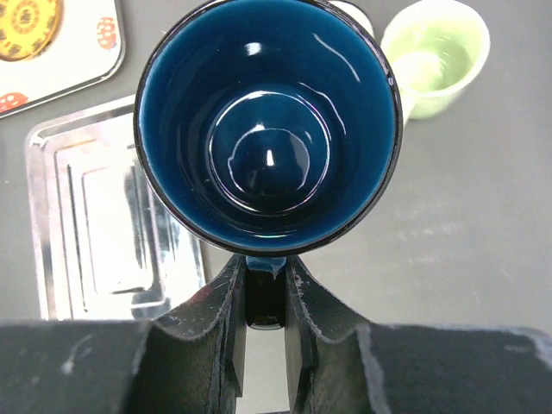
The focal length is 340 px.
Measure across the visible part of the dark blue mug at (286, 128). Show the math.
True size ≈ 8.7 cm
Edge pixels: (134, 128), (401, 128)
Apparent size = 401 - 134 = 267 px
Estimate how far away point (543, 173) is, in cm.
34.9
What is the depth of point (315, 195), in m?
0.155
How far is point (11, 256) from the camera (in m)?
0.503
